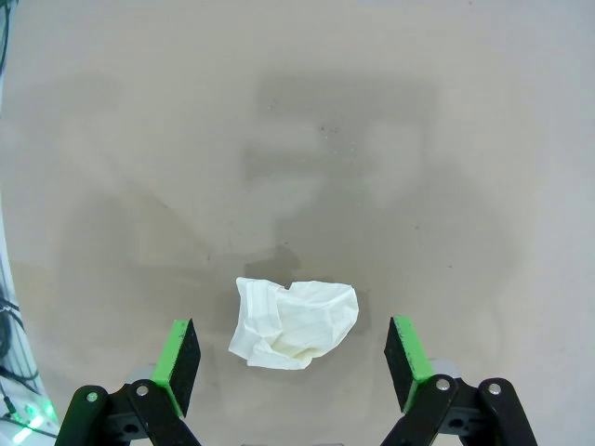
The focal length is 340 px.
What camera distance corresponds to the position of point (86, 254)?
0.164m

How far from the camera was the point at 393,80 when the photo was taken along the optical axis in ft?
0.439

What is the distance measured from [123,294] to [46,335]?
0.090 metres

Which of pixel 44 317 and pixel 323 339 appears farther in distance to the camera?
pixel 44 317

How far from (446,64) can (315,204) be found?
0.089 meters

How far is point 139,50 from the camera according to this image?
0.449 ft

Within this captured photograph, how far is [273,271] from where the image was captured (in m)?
0.158

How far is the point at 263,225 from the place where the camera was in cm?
15.3

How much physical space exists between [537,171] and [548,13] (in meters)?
0.090

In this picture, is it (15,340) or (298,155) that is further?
(15,340)

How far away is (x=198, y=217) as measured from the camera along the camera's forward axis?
0.154 metres

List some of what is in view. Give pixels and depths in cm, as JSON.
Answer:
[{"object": "crumpled paper", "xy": [295, 323], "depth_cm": 13.2}]

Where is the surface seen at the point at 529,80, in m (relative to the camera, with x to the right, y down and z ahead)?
(0.113, -0.074, 0.126)

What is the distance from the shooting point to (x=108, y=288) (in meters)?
0.168

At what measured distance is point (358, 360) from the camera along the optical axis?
0.166 metres

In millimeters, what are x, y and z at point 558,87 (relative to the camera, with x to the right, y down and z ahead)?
(133, -74, 125)

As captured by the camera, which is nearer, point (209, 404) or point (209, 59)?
point (209, 59)

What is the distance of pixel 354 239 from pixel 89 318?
0.529ft
